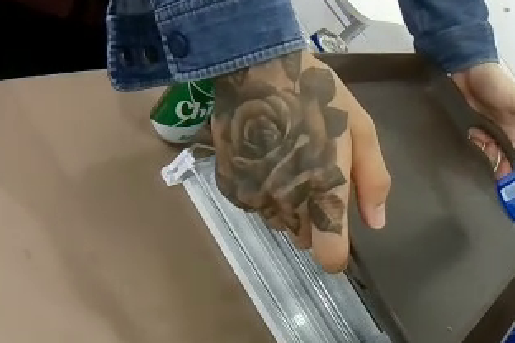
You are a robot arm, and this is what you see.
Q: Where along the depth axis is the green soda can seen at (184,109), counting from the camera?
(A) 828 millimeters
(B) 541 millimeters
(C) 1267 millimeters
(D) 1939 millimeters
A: (B) 541 millimeters
